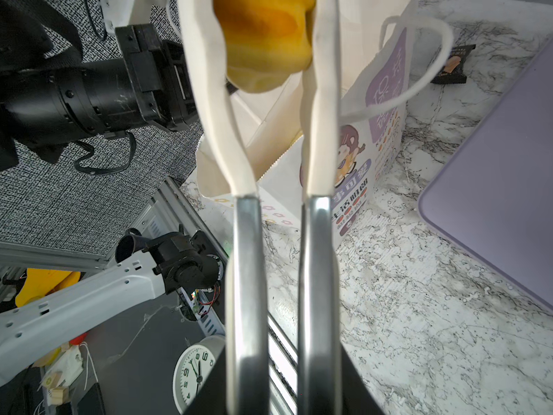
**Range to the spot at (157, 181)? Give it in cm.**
From the lens, the spot at (157, 181) is about 66.9 centimetres away.

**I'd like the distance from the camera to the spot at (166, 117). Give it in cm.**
Looking through the camera, the spot at (166, 117) is about 20.7 centimetres away.

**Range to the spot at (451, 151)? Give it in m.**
Relative to the camera, the spot at (451, 151) sits at a depth of 0.376 metres.

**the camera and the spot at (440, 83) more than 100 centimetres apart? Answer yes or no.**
no

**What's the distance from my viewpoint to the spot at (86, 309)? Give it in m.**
The distance between the lens and the spot at (86, 309) is 0.320 metres.

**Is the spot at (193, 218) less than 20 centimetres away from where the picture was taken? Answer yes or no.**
no

